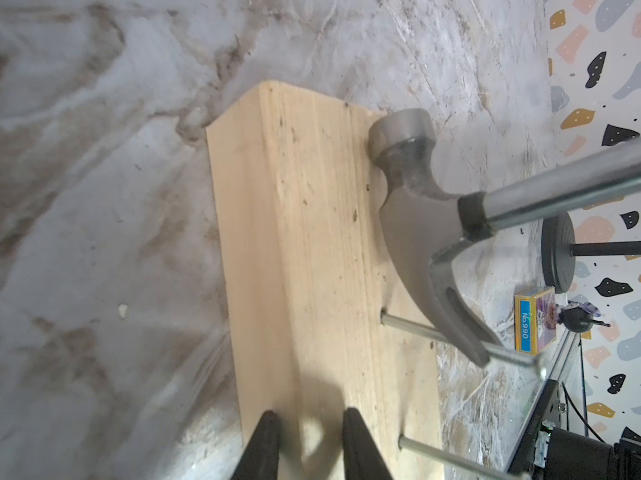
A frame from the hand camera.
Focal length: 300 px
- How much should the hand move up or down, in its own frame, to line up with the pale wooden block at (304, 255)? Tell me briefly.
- Shift 4.8 cm up.
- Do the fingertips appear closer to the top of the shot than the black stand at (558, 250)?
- No.
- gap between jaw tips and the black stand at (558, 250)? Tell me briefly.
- About 44.9 cm straight-line.
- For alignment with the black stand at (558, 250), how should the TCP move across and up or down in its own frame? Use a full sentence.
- It's 32.9 cm right and 8.5 cm down in the gripper's frame.
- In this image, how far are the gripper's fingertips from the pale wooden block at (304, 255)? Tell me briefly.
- It measures 5.1 cm.
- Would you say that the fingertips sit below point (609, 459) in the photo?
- No.
